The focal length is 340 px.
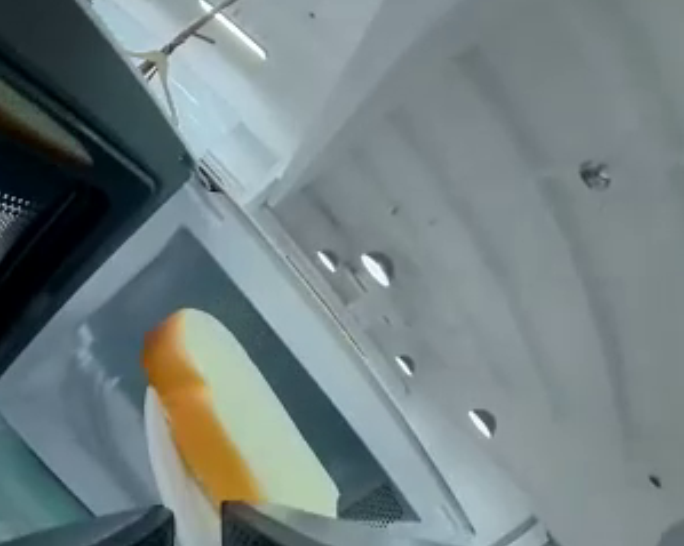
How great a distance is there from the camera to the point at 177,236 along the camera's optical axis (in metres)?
0.19

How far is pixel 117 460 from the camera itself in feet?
0.65

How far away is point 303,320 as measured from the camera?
20.9 cm

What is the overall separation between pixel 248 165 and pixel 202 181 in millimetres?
4939

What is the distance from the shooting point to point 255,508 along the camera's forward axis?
0.268 ft

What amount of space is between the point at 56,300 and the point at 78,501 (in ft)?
0.59

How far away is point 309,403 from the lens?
22.4 centimetres

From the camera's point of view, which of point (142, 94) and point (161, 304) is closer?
point (142, 94)

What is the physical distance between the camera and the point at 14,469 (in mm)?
144

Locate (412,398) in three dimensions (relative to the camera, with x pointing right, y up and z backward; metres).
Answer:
(1.334, -2.140, -6.195)

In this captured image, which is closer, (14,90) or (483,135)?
(14,90)

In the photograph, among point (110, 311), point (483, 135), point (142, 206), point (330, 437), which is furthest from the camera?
point (483, 135)

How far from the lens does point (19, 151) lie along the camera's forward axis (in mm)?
76

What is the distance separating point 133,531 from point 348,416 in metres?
0.17

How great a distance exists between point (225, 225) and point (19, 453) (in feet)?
0.78

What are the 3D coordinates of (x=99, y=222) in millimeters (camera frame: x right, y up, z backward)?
(-107, 28, -134)

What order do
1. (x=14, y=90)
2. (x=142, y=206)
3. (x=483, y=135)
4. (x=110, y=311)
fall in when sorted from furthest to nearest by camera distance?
(x=483, y=135) → (x=110, y=311) → (x=142, y=206) → (x=14, y=90)

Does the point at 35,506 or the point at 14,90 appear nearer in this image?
the point at 14,90

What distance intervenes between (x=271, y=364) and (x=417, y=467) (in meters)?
0.13

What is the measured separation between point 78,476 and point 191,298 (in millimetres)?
166

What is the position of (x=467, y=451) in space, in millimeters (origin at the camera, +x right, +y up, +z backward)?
(2254, -2780, -5592)

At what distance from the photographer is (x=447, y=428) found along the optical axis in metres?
6.03

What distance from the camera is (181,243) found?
0.19 m
